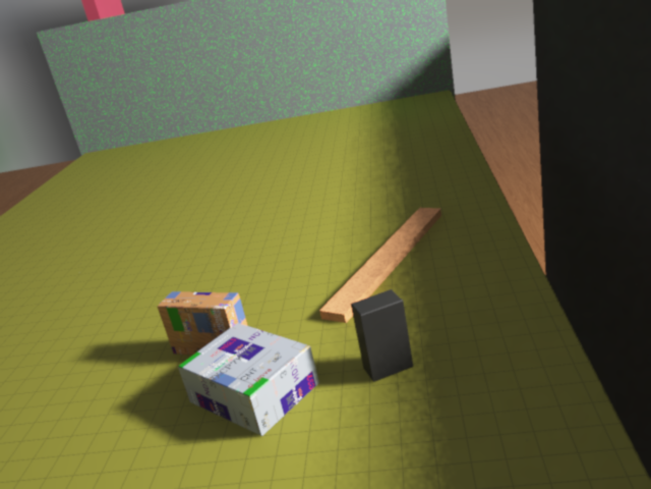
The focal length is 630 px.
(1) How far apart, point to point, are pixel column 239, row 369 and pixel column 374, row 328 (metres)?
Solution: 0.125
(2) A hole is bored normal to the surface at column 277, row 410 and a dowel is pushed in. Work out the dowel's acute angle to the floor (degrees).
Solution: 0
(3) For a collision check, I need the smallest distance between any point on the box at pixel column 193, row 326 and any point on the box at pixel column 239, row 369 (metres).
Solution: 0.006
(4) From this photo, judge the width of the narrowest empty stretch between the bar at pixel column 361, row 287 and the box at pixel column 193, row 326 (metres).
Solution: 0.079
